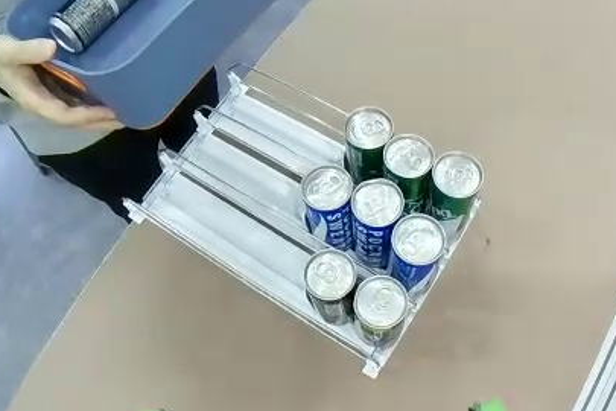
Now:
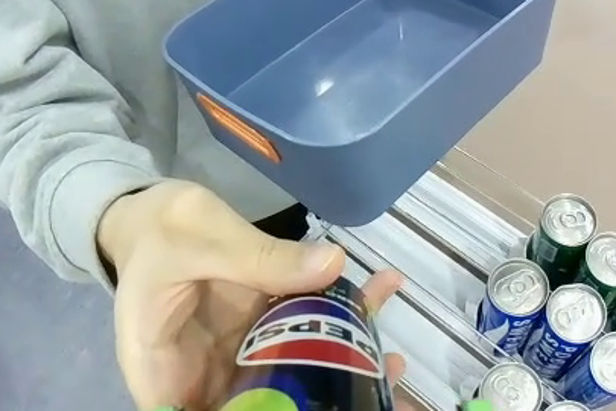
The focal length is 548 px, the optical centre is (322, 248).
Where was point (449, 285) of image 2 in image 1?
[285, 198]
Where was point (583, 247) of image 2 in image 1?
[381, 148]
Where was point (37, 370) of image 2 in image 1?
out of view
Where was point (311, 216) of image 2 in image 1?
[163, 156]
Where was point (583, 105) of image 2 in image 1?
[402, 32]
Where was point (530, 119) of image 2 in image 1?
[353, 50]
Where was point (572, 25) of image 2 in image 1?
out of view
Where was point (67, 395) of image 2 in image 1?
out of view
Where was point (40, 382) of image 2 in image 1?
out of view
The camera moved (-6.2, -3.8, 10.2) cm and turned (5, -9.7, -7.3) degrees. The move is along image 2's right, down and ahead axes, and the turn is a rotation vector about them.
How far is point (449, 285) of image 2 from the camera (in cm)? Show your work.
Match in image 1: (285, 198)
Lens distortion: small
With the camera's turn undone = (285, 198) rotated by (-5, 9.7, 7.3) degrees = (381, 247)
Disparity in x = 381 - 449 = -68 px
Pixels from centre = 381 - 322 = 59 px
Depth = (focal length * move right - pixels from centre * move ahead) / disparity = (548 * (-6.2) - 59 * 10.2) / (-68) = (-3397.6 - 601.8) / (-68) = -3999.4 / (-68) = 58.8 cm
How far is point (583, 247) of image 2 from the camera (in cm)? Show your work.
Match in image 1: (381, 148)
Lens distortion: too large to triangulate
Depth ≈ 43.8 cm
